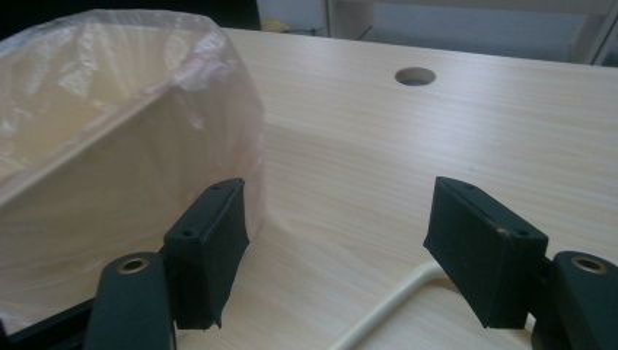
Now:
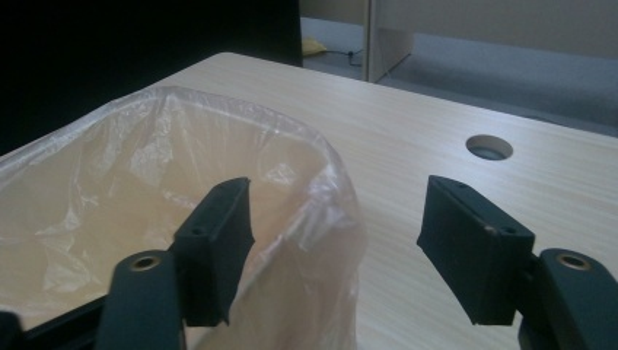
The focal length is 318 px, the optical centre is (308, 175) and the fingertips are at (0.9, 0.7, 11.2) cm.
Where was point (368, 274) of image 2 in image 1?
[298, 181]
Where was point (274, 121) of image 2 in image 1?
[175, 18]
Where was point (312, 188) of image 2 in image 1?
[195, 50]
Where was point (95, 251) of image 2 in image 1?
[34, 157]
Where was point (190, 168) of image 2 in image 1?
[113, 78]
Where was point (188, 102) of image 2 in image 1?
[108, 23]
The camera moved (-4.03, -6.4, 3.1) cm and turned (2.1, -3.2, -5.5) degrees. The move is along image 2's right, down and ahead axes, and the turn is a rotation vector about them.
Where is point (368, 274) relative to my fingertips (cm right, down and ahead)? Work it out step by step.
Match in image 1: (298, 181)
Lens distortion: small
Without the rotation = (298, 181) rotated by (-2.1, 3.2, 5.5) degrees = (315, 193)
Disparity in y = 193 - 274 = -81 px
Pixels from centre = 193 - 175 = 18 px
Depth = (focal length × move down - pixels from centre × move ahead) / disparity = (318 × (-6.4) - 18 × 3.1) / (-81) = (-2035.2 - 55.8) / (-81) = -2091 / (-81) = 25.8 cm
Right of the camera = (x - centre x) × depth / focal length = (368 - 308) × 25.8 / 318 = 4.9 cm
Down from the camera = (y - centre y) × depth / focal length = (274 - 175) × 25.8 / 318 = 8.0 cm
Offset = (right, down, depth) - fingertips = (4.9, 8.0, 25.8) - (0.9, 0.7, 11.2) = (4.0, 7.3, 14.6) cm
Between the fingers? no
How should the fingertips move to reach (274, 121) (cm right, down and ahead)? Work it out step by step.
Match in image 1: (175, 18)
Lens distortion: small
Without the rotation = (175, 18) rotated by (-2.1, 3.2, 5.5) degrees = (212, 25)
Disparity in y = 25 - 121 = -96 px
Pixels from centre = 25 - 175 = -150 px
Depth = (focal length × move down - pixels from centre × move ahead) / disparity = (318 × (-6.4) - (-150) × 3.1) / (-96) = (-2035.2 - (-465)) / (-96) = -1570.2 / (-96) = 16.4 cm
Right of the camera = (x - centre x) × depth / focal length = (274 - 308) × 16.4 / 318 = -1.8 cm
Down from the camera = (y - centre y) × depth / focal length = (121 - 175) × 16.4 / 318 = -2.8 cm
Offset = (right, down, depth) - fingertips = (-1.8, -2.8, 16.4) - (0.9, 0.7, 11.2) = (-2.7, -3.5, 5.2) cm
Between the fingers? no
